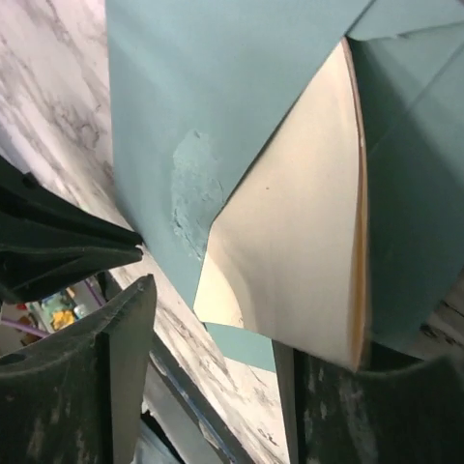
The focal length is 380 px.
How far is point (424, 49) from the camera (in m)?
0.07
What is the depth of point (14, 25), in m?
0.25
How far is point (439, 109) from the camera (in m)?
0.07
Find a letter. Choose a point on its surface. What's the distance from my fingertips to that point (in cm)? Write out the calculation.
Where the fingertips would meet: pixel (211, 284), depth ≈ 14.9 cm
Letter: pixel (301, 243), depth ≈ 9.9 cm
Ahead = object depth - fingertip depth = 9.9 - 14.9 = -5.0 cm
Right of the fingertips ≈ 2.5 cm
Down from the fingertips ≈ -1.7 cm
Straight-line distance = √(ahead² + right² + down²) = √((-5.0)² + 2.5² + (-1.7)²) = 5.8 cm
